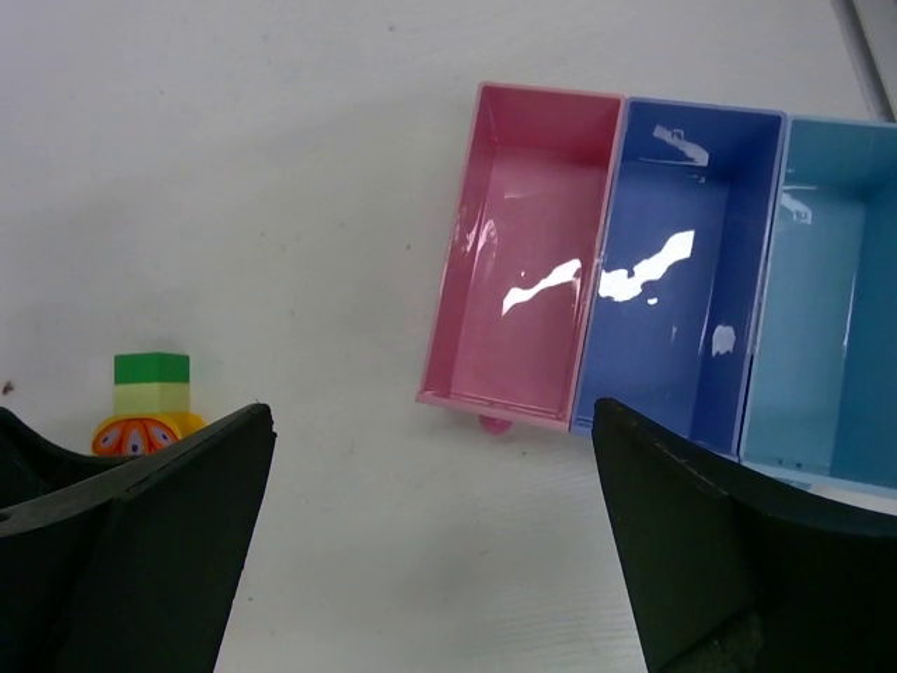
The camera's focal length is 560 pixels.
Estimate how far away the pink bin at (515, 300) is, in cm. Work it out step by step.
Physical size ≈ 19.0 cm
Edge pixels: (490, 429), (551, 90)
Size in pixels = √((551 - 490)² + (429 - 90)²) = 344 px
Distance = focal length · physical size / size in pixels = 560 · 19.0 / 344 = 30.9 cm
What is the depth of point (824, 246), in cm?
31.0
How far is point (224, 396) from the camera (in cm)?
36.4
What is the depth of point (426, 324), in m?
0.347
